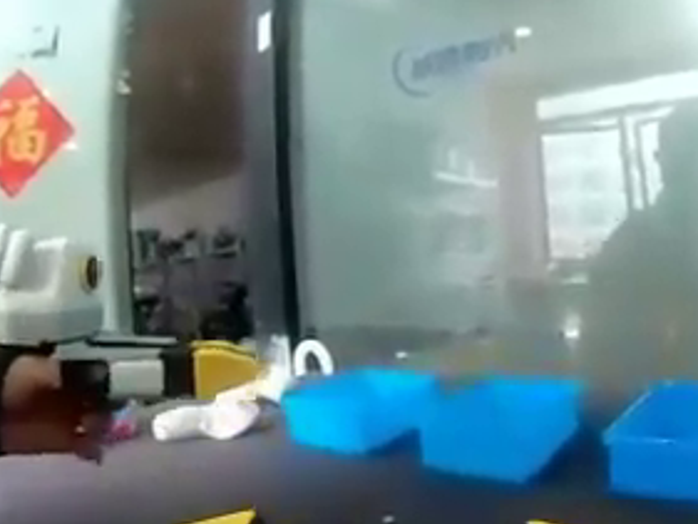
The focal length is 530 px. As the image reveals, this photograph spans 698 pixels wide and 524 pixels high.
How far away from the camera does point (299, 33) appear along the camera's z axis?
42.26 inches

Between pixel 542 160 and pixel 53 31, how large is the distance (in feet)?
5.925

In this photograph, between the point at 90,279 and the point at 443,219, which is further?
the point at 443,219

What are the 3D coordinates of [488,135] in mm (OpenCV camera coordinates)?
(209, -195, 767)

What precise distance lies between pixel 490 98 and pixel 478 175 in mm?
122

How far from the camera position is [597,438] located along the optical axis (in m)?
0.464

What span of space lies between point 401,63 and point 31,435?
0.813 metres

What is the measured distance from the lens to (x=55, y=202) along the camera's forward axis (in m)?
1.633

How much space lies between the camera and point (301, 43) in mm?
1068

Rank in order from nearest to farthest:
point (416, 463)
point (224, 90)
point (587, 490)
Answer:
point (587, 490), point (416, 463), point (224, 90)

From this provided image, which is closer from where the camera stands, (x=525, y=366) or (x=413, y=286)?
(x=525, y=366)

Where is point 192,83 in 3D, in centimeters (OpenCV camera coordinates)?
(-48.2, -54.0, 148.8)

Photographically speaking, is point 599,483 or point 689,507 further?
point 599,483

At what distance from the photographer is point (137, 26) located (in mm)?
1753

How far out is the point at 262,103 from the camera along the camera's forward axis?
3.642 ft

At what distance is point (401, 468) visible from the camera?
465 millimetres

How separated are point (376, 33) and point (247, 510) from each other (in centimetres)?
82.9

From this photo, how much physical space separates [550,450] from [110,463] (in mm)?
457

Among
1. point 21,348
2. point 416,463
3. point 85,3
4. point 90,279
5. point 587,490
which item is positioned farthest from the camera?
point 85,3

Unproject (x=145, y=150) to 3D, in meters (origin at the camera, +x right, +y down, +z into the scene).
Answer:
(-0.716, -0.390, 1.719)

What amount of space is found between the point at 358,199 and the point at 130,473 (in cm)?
64.5

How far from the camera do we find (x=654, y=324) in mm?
607

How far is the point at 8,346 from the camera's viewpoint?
0.272 m
